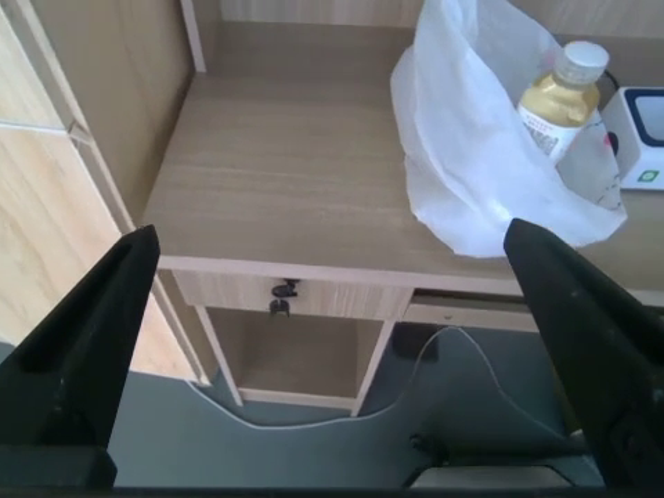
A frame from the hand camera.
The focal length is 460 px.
**Would the bottle go between two walls 3.3 centimeters apart? (Y/N)**
N

**How far is it from the bottle at column 559, row 101 over to the white shopping bag at column 486, row 180? Report lengths in centimetres.**
Roughly 9.1 centimeters

**How far does the bottle lie from the point of view of this shot? Report lengths in centimetres.**
Roughly 41.1 centimeters

